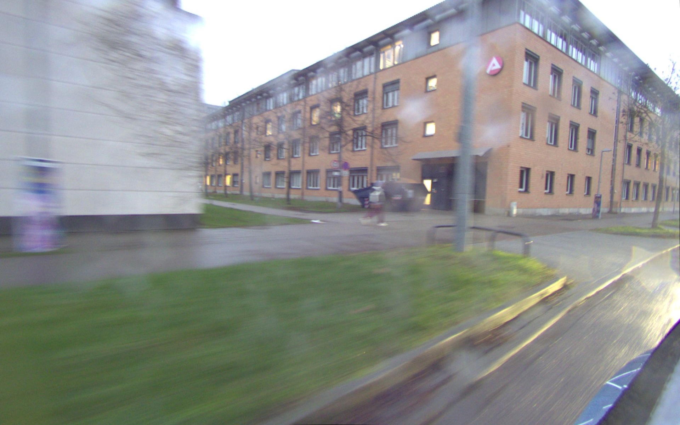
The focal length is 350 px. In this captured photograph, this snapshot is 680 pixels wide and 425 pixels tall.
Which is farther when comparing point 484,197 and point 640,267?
point 484,197

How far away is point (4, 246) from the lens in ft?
21.3

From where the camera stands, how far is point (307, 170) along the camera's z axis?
128 feet

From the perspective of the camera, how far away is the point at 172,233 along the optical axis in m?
8.96

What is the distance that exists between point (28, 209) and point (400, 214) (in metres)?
15.6

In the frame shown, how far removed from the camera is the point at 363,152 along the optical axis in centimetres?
3133

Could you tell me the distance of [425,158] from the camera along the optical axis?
84.9ft

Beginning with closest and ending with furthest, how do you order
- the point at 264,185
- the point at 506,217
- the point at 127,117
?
the point at 127,117 < the point at 506,217 < the point at 264,185

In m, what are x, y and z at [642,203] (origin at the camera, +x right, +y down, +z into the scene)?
(33.31, -0.52, 38.15)

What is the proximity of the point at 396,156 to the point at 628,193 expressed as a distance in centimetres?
2680

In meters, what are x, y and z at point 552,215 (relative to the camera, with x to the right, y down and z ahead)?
(13.91, 0.44, 22.53)

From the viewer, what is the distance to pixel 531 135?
22.9 metres

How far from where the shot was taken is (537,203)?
76.1 ft

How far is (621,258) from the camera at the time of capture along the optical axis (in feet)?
28.9

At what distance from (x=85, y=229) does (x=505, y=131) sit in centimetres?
2110

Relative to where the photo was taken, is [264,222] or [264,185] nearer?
[264,222]

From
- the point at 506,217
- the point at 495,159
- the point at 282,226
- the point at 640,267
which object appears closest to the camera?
the point at 640,267

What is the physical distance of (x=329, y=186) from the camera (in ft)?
119

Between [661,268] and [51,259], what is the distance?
40.4ft

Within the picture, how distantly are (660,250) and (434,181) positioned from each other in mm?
15387

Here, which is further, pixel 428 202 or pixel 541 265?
pixel 428 202

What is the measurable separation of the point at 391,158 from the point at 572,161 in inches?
523

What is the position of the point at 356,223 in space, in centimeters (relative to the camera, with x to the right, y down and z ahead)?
(79, 53, 1301)
